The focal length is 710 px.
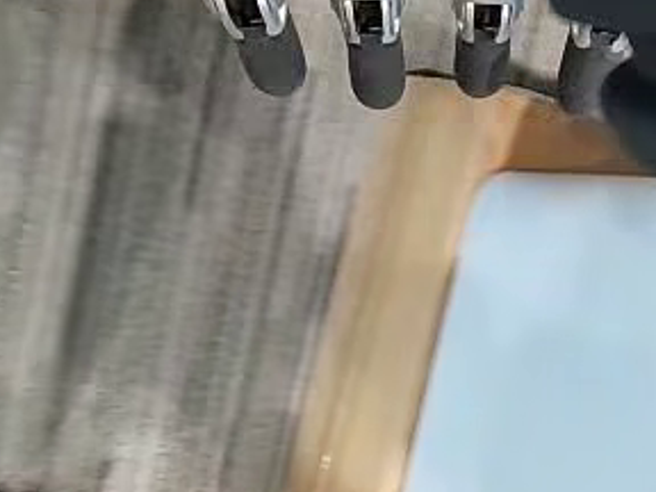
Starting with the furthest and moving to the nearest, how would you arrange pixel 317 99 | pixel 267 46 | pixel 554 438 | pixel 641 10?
1. pixel 317 99
2. pixel 554 438
3. pixel 267 46
4. pixel 641 10

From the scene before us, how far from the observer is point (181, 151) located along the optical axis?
2.064 feet

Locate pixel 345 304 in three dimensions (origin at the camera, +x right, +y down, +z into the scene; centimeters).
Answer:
(1.7, 5.5, 67.4)

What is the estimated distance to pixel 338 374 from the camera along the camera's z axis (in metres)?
0.66

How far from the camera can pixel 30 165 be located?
592 mm

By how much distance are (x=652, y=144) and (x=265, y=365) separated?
0.65 metres

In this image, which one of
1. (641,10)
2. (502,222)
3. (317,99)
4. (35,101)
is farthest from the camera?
(317,99)

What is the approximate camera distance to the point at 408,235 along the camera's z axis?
0.59 metres

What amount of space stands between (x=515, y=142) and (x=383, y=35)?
1.246ft

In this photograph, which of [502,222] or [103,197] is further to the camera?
[103,197]

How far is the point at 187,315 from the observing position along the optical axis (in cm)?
65.7

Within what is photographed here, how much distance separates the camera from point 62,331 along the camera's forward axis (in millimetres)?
624

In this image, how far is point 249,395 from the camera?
692 mm

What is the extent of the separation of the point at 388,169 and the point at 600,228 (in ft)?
0.87

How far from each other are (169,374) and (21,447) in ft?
0.41

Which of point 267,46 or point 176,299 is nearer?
point 267,46

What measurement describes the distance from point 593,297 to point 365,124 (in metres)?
0.34

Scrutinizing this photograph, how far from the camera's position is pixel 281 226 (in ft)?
2.21

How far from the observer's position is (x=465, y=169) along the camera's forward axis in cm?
53.3

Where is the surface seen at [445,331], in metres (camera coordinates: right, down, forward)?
(0.089, 0.065, 0.528)

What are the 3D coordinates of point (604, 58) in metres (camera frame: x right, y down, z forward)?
(0.056, -0.038, 0.137)

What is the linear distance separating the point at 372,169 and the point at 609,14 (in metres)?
0.61

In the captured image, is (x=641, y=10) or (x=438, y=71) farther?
(x=438, y=71)
